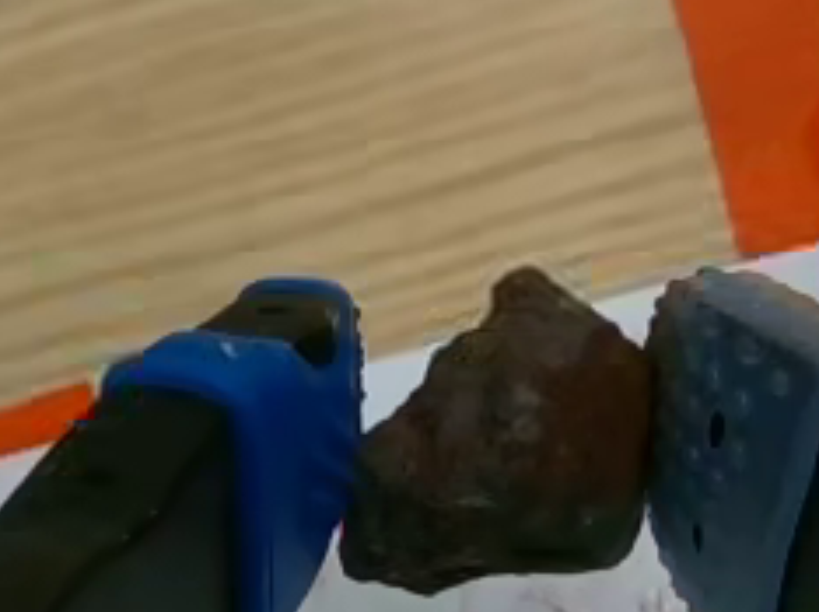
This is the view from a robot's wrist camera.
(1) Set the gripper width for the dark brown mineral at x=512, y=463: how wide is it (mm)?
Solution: 25
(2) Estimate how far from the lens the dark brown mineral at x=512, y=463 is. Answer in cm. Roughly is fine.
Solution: 13
